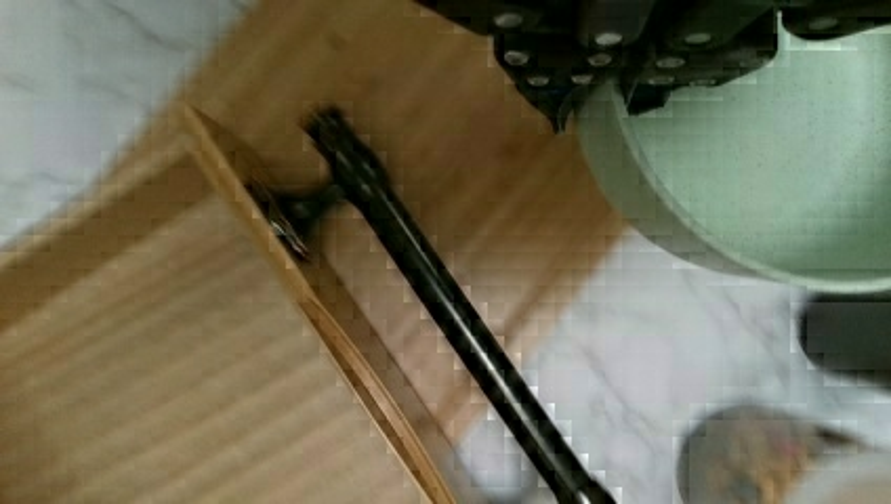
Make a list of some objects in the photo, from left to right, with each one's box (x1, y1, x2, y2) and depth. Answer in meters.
1. wooden board: [0, 158, 429, 504]; 0.404 m
2. wooden board: [109, 0, 622, 439]; 0.431 m
3. wooden board: [183, 107, 479, 504]; 0.327 m
4. black rod: [307, 109, 614, 504]; 0.348 m
5. black plastic object: [801, 292, 891, 388]; 0.408 m

